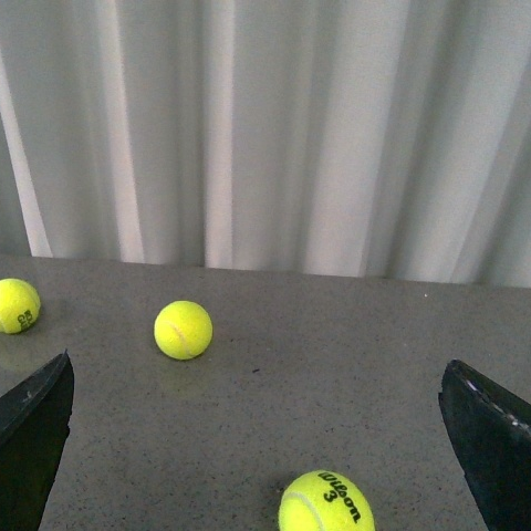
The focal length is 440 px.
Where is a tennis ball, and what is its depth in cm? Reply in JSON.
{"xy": [320, 502], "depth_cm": 30.2}
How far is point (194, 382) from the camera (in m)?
0.49
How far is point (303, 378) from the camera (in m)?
0.50
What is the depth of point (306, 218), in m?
0.69
